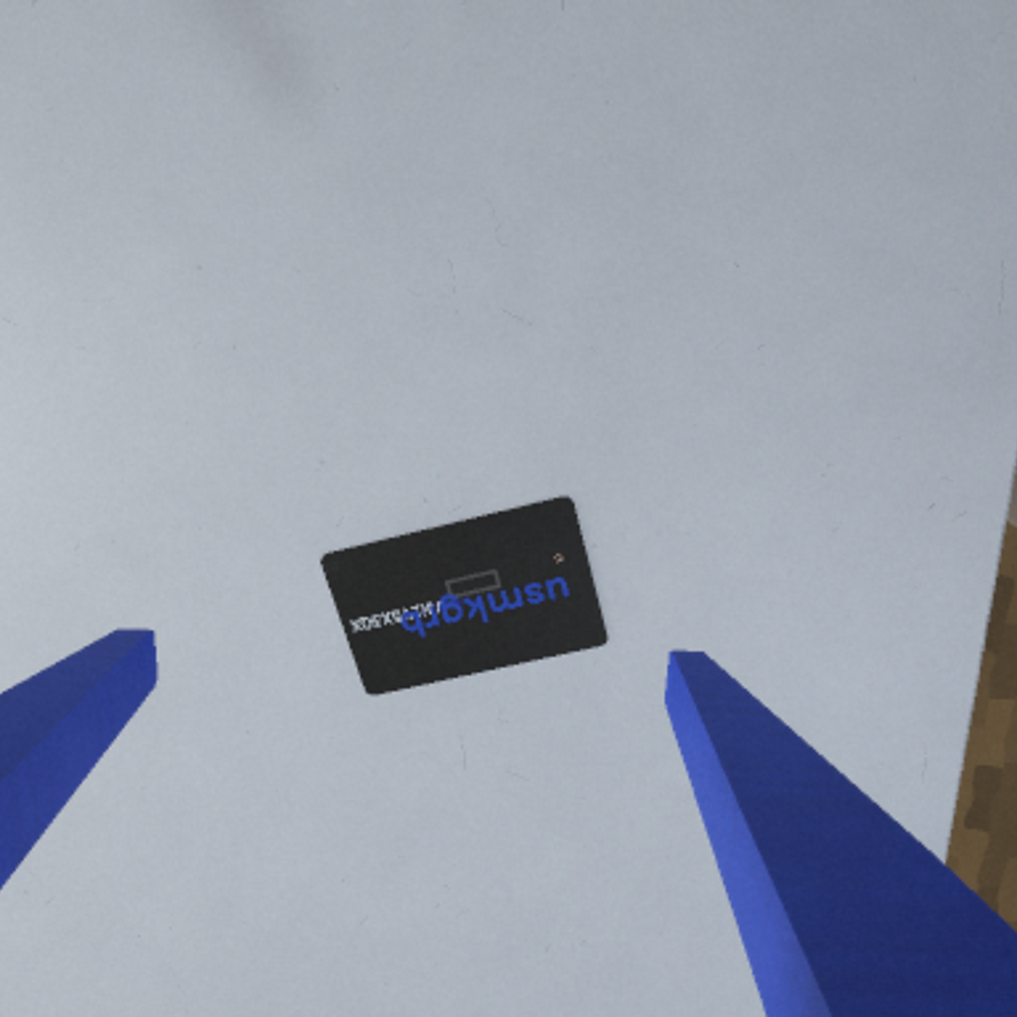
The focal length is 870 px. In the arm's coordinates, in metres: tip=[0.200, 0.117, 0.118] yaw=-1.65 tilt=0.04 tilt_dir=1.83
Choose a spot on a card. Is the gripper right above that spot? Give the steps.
Card: pixel (467, 597)
Going straight down, the gripper lands at: (471, 466)
Offset right in the image ≈ 0.000 m
Offset up in the image ≈ -0.045 m
Image right, in the arm's axes = (cos(yaw), sin(yaw)) = (cos(-1.65), sin(-1.65)) = (-0.079, -0.997)
Image up, in the arm's axes = (-sin(yaw), cos(yaw)) = (0.997, -0.079)
Move = offset right × image right + offset up × image up = 0.000 × (-0.079, -0.997) + (-0.045) × (0.997, -0.079) = (-0.045, 0.004) m
New position = tip + move = (0.200, 0.117) + (-0.045, 0.004) = (0.155, 0.121) m
Length of the move = √((-0.045)² + 0.004²) = 0.045 m
Lined up (within 0.02 m)? 0.045 ≥ 0.02, so no
